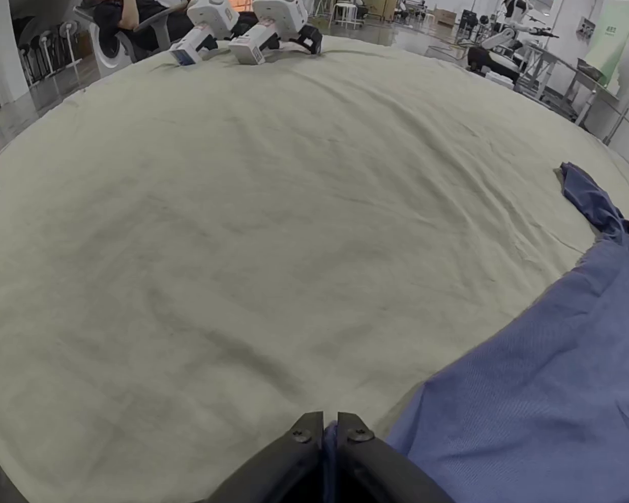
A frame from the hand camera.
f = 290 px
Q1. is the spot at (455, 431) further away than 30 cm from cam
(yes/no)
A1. no

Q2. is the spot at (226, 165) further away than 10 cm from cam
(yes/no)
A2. yes

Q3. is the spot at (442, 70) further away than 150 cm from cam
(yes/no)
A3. no

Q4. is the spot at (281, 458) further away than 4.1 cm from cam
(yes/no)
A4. yes

